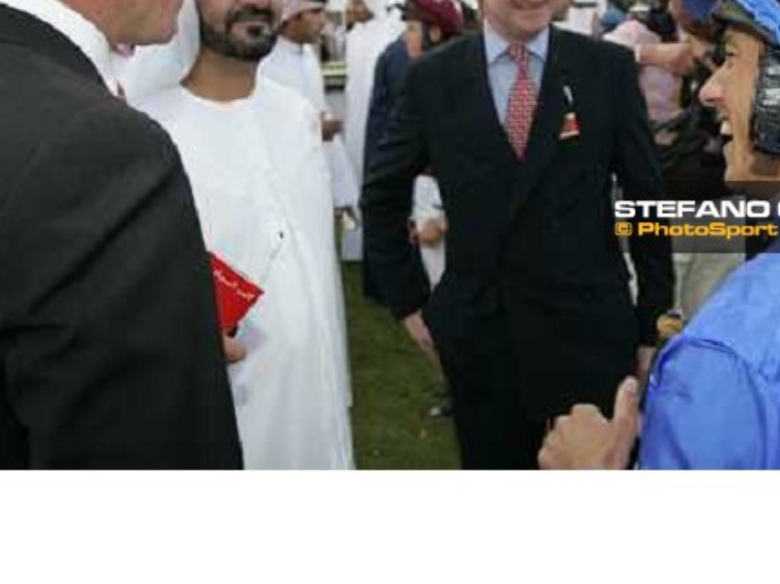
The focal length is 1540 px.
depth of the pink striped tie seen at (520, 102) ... 2.66 metres
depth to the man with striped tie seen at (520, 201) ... 2.61 metres
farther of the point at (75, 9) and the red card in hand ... the red card in hand
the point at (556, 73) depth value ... 2.65 metres
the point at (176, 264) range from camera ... 1.72 metres
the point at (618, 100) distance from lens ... 2.68 metres
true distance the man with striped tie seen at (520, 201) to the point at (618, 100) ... 0.25 metres
